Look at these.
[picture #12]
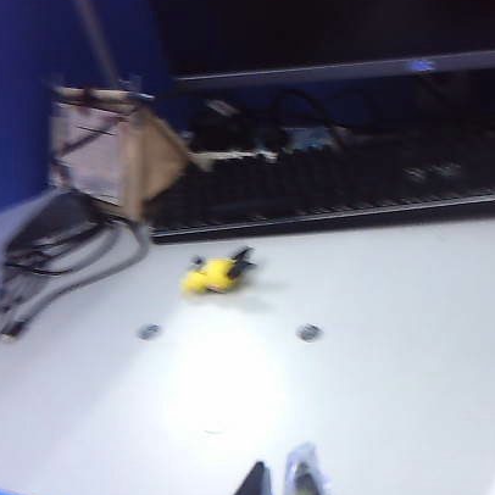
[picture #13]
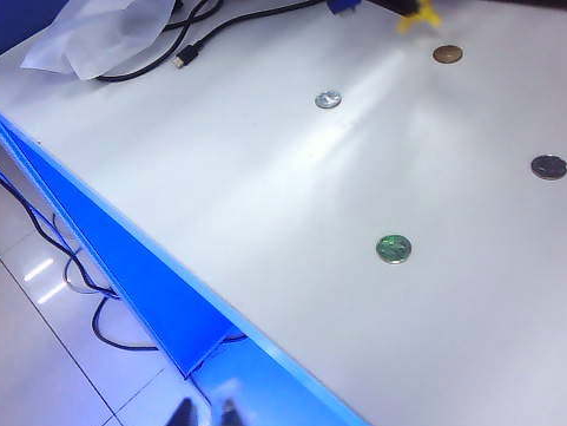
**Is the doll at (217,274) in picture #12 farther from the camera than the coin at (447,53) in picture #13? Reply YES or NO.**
YES.

